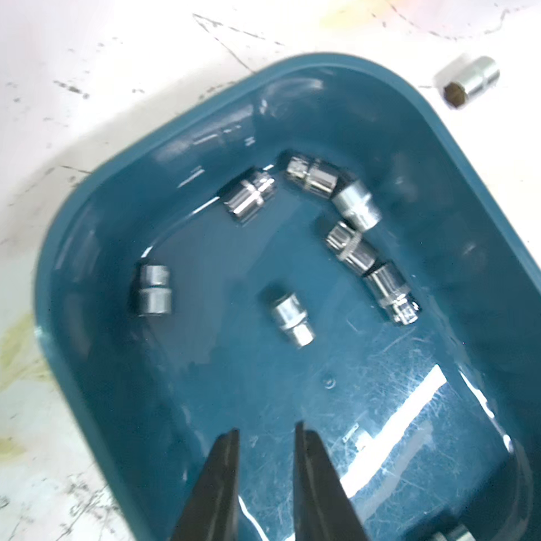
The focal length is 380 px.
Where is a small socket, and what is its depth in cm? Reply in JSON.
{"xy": [347, 243], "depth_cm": 19.1}
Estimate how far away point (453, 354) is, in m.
0.200
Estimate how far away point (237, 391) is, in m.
0.188
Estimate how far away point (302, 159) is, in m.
0.195
